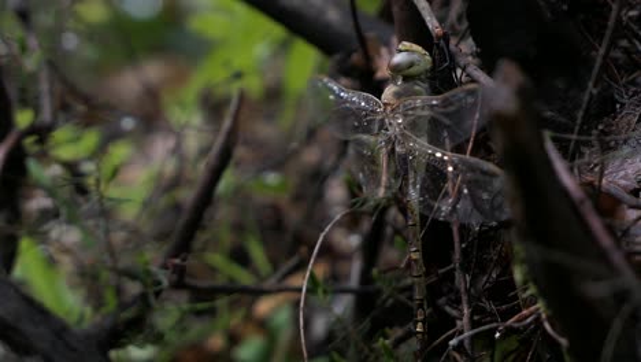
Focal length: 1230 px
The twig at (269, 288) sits 326 millimetres from the camera.
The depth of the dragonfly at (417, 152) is 275 millimetres.
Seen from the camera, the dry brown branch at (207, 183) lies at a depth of 334 millimetres.
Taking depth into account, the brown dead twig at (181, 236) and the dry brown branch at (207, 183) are 16 millimetres apart.
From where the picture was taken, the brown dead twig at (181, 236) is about 332 millimetres away.
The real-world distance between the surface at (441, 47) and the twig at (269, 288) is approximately 94 millimetres.
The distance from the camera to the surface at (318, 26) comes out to 355 millimetres.
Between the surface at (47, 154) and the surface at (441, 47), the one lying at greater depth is the surface at (47, 154).
